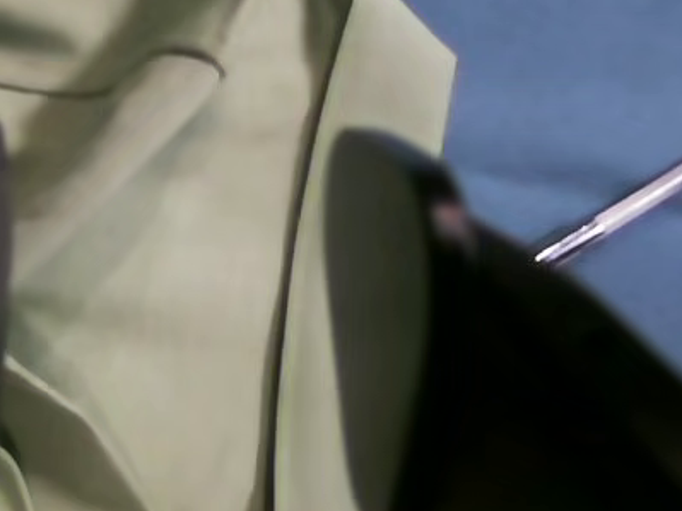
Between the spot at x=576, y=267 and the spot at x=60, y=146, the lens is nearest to the spot at x=60, y=146.
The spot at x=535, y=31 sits 0.297 meters from the camera.
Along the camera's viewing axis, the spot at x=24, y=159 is 0.215 meters out.
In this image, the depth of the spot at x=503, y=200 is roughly 0.282 meters.
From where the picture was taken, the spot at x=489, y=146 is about 0.282 meters away.
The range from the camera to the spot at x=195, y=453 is 0.225 meters.
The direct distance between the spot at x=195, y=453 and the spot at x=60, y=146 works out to 0.081 meters.
